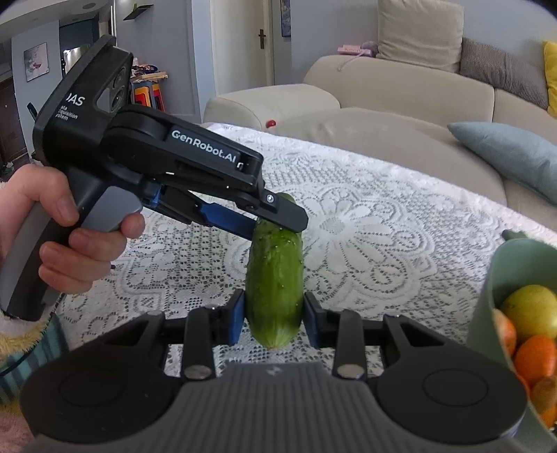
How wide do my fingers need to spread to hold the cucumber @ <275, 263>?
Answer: I'd say 31 millimetres.
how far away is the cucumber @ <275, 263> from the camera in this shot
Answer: 138 millimetres.
